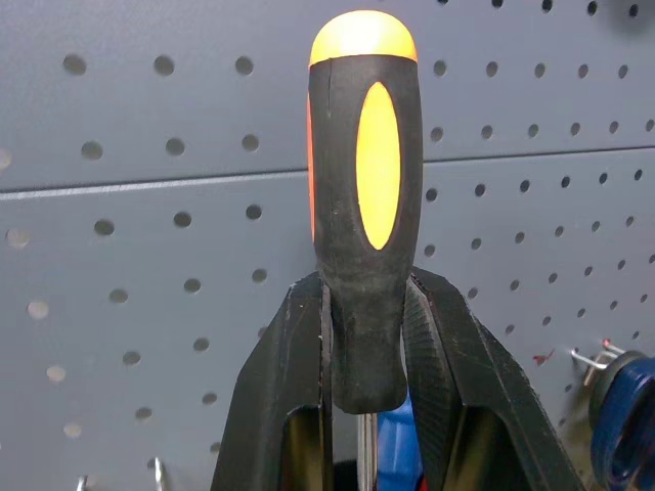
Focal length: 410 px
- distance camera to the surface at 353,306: 86 mm
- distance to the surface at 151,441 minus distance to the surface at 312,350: 93 mm
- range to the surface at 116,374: 150 mm
